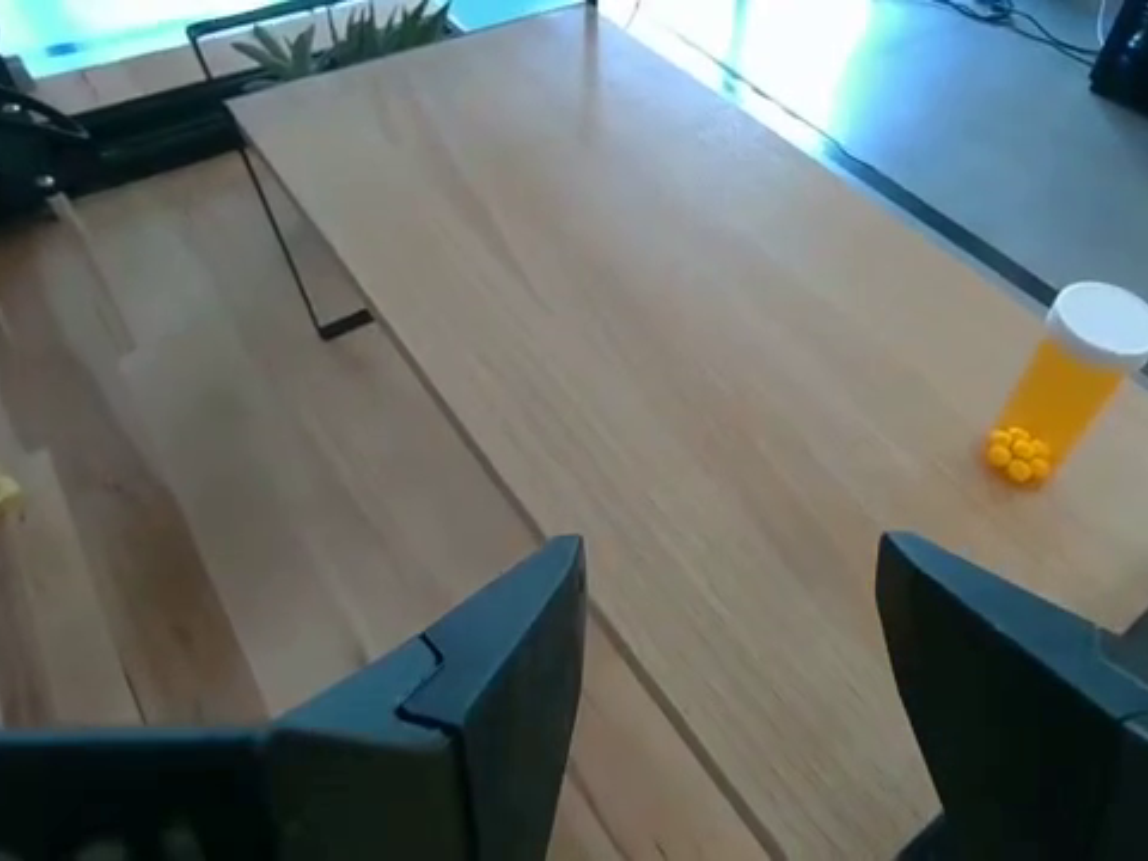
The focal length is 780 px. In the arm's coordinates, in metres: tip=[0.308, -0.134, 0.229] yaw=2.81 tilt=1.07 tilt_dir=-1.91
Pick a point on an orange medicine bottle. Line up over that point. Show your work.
Orange medicine bottle: at (1103, 331)
Where the gripper would land: (705, 774)
Gap right in the image ≈ 0.097 m
Gap up in the image ≈ 0.087 m
Image right, in the arm's axes = (cos(yaw), sin(yaw)) = (cos(2.81), sin(2.81)) = (-0.946, 0.326)
Image up, in the arm's axes = (-sin(yaw), cos(yaw)) = (-0.326, -0.946)
Move = gap right × image right + gap up × image up = 0.097 × (-0.946, 0.326) + 0.087 × (-0.326, -0.946) = (-0.120, -0.051) m
Goal = tip + move = (0.308, -0.134) + (-0.120, -0.051) = (0.188, -0.185) m
Distance to move = √((-0.120)² + (-0.051)²) = 0.130 m
Already lined up (within 0.02 m)? 0.130 ≥ 0.02, so no
